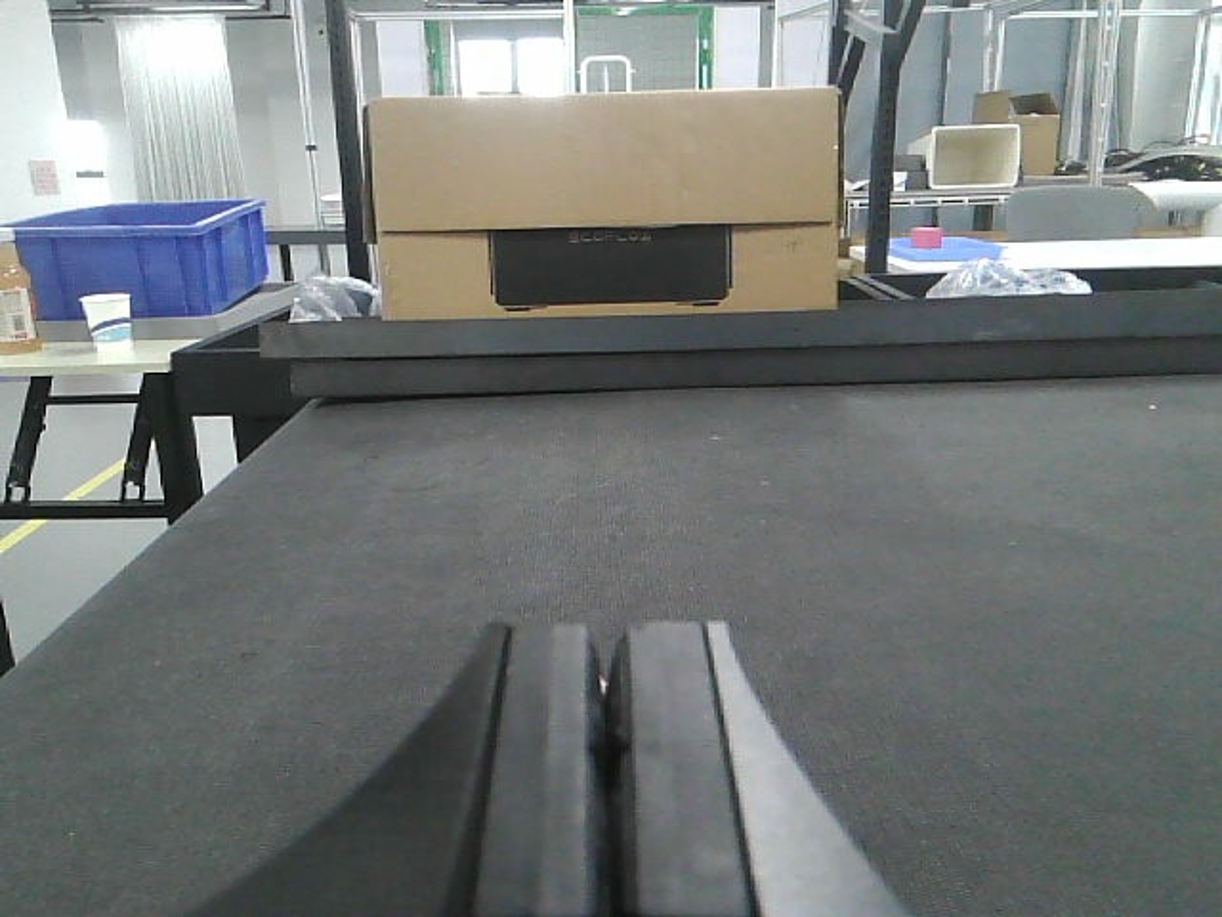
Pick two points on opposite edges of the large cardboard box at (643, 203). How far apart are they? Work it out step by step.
Real size ~ 49.8 cm
Edges: (375, 210), (837, 198)
Size in pixels = sqrt((837 - 375)**2 + (210 - 198)**2) = 462 px
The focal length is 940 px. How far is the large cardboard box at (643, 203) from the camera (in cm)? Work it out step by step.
Distance = focal length * real size / size in pixels = 940 * 49.8 / 462 = 101.3 cm
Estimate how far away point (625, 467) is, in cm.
73.0
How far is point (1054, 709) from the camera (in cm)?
41.0
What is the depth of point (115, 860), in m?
0.336
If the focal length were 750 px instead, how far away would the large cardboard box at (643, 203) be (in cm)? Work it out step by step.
Distance = focal length * real size / size in pixels = 750 * 49.8 / 462 = 80.8 cm
